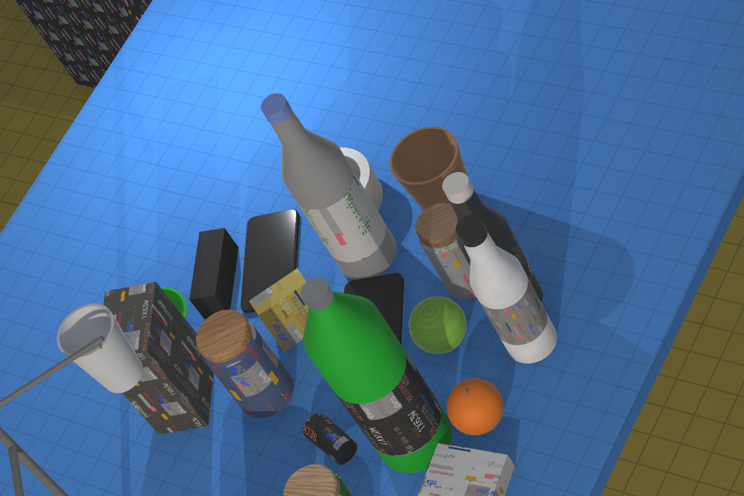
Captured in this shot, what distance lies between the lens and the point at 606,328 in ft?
7.456

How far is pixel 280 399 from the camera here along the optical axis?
7.718 feet

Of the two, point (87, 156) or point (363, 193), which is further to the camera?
point (87, 156)

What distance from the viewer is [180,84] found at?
2751 mm

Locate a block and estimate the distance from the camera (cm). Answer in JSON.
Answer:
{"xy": [214, 272], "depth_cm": 247.2}

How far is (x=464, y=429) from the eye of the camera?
2223 millimetres

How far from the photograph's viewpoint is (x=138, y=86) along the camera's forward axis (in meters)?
2.779

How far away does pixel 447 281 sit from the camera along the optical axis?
2.339 metres

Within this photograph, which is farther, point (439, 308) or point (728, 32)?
point (728, 32)

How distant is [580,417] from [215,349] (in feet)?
1.372

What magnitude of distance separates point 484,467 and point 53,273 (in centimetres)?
72.7

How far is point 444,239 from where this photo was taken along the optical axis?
227.2cm

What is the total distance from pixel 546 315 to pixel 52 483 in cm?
57.8

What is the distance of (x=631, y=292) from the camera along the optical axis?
7.510 feet

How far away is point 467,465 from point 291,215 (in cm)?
47.9

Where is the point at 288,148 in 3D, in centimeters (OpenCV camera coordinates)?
(-9.4, -11.3, 227.3)

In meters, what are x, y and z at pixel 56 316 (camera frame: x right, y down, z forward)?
(-0.407, 0.088, 2.586)

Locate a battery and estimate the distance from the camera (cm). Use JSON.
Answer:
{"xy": [330, 439], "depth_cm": 228.0}

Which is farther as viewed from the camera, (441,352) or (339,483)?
(441,352)
